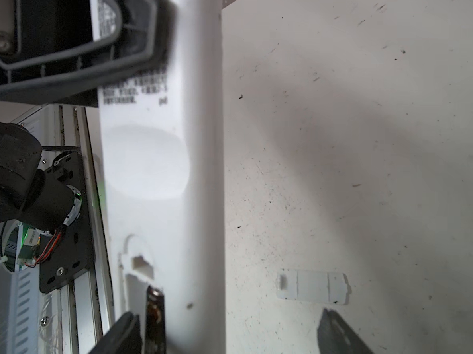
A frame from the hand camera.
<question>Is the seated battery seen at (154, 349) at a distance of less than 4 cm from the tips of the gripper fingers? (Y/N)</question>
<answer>Y.</answer>
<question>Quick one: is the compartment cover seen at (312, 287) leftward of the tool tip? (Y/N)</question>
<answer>N.</answer>
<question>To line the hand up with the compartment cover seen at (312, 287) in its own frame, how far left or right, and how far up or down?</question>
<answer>Right 7.6 cm, down 11.0 cm.</answer>
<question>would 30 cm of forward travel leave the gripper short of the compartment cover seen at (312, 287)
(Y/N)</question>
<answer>N.</answer>
